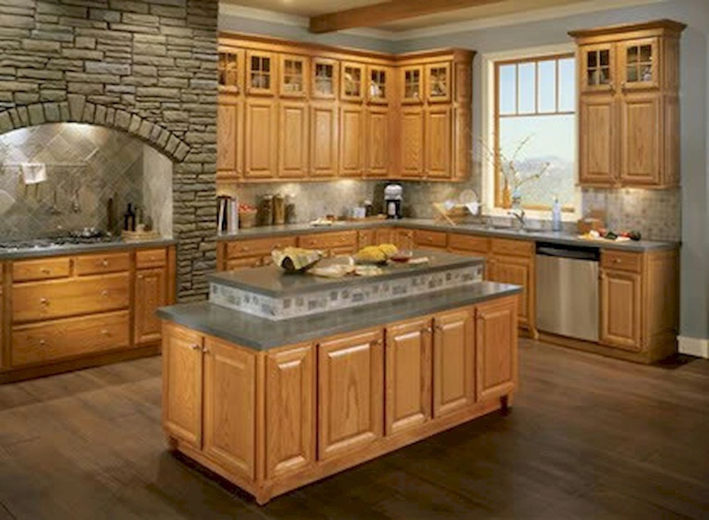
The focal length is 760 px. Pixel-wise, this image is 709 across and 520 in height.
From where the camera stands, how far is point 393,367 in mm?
4277

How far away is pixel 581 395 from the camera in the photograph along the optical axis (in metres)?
5.49

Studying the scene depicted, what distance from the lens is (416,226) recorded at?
8188 millimetres

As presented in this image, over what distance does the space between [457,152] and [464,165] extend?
16cm

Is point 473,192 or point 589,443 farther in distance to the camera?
point 473,192

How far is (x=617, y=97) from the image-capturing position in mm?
6637

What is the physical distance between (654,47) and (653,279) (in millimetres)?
1936

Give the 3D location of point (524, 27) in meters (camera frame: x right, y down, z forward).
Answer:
(1.73, -2.36, 7.74)

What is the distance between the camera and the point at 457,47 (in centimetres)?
820

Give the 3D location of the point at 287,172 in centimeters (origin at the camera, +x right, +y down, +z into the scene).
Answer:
(-69, -90, 784)

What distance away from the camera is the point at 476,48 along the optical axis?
26.9 feet

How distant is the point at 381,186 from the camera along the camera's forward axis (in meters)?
9.22

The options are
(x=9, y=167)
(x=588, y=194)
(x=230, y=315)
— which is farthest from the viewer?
(x=588, y=194)

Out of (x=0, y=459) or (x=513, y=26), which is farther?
(x=513, y=26)

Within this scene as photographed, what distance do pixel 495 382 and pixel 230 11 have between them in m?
4.57

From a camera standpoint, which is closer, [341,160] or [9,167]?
[9,167]

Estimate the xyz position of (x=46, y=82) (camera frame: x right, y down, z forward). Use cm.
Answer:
(-234, -135, 578)

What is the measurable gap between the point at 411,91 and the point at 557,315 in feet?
10.5

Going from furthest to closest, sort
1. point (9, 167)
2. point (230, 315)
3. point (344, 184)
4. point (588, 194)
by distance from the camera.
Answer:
point (344, 184) → point (588, 194) → point (9, 167) → point (230, 315)

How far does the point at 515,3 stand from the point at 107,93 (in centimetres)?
383

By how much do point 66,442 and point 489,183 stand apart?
17.5 feet

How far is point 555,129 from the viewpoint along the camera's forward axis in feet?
25.3

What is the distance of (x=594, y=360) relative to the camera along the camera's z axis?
6496 millimetres
